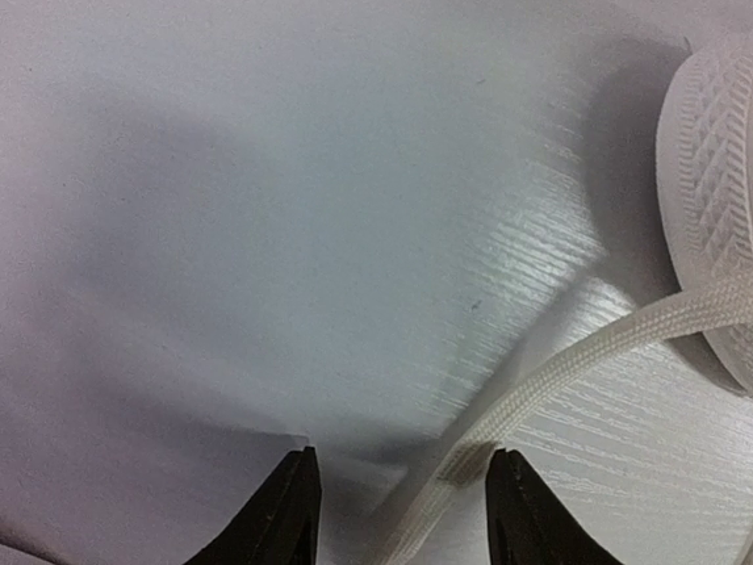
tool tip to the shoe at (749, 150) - 95 mm
